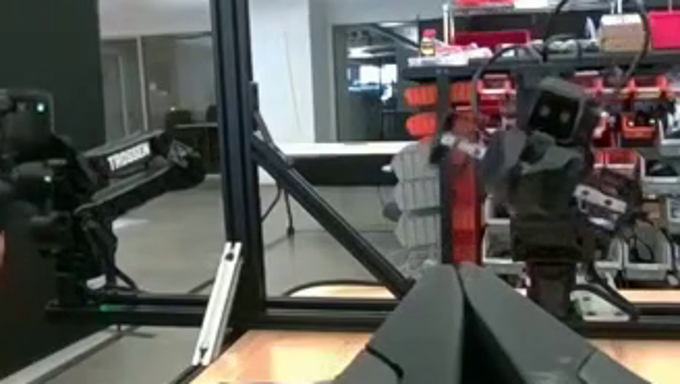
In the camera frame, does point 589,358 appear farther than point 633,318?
No

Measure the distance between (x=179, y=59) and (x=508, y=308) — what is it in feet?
18.572

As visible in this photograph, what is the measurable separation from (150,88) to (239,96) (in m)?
4.932

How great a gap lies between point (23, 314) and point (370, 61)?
3.253m

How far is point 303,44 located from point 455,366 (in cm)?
563.5

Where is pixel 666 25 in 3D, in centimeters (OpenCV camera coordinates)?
(130.4, -66.1, 253.1)

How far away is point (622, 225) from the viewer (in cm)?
57.8

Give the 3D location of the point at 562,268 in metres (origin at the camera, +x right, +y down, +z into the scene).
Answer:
(0.255, 0.087, 0.743)

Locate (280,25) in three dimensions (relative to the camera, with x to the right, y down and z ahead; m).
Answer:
(-0.481, -1.390, 5.585)

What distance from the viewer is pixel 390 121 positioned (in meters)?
5.477

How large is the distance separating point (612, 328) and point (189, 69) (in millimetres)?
5066

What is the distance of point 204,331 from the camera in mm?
830

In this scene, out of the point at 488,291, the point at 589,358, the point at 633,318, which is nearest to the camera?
the point at 589,358

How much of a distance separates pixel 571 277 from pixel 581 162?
0.238m

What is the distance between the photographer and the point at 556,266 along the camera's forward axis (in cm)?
74.2

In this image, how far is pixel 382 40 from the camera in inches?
213.06

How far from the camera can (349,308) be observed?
917 millimetres

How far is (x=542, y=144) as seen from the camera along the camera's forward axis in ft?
1.882

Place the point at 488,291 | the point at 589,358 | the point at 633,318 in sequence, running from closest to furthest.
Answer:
the point at 589,358 → the point at 488,291 → the point at 633,318

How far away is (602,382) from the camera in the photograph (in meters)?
0.064

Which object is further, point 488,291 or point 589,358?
point 488,291

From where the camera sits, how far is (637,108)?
8.283 ft
